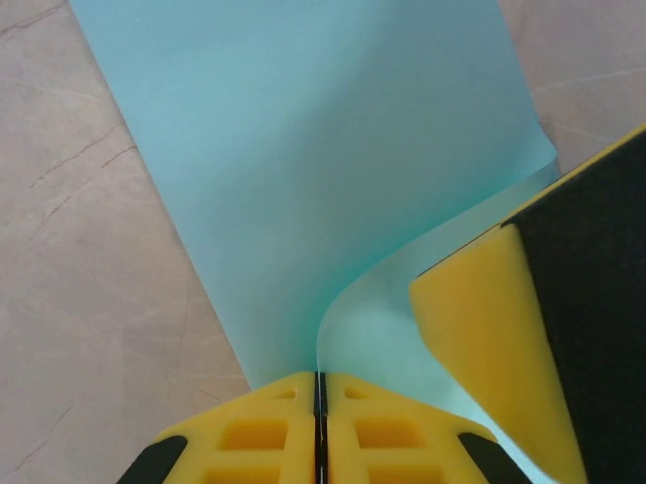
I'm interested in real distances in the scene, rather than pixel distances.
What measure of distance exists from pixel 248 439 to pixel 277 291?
33 mm

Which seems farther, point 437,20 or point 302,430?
point 437,20

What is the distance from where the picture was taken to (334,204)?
9.4 cm

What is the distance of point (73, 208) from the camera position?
0.083 m

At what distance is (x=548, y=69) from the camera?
0.337 ft

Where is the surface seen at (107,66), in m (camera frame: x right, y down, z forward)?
(-0.045, -0.038, 0.083)

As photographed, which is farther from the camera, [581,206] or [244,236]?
[244,236]

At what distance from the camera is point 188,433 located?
63 millimetres

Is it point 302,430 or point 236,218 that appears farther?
point 236,218

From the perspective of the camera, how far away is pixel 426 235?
0.099 meters

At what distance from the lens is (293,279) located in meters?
0.093

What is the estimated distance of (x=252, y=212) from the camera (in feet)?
0.295

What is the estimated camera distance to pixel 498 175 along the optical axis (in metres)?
0.101

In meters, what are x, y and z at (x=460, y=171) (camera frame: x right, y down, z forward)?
(0.036, -0.018, 0.099)

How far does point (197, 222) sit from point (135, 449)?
0.173 feet

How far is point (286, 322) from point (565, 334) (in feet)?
0.197

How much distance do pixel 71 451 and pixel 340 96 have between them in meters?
0.099
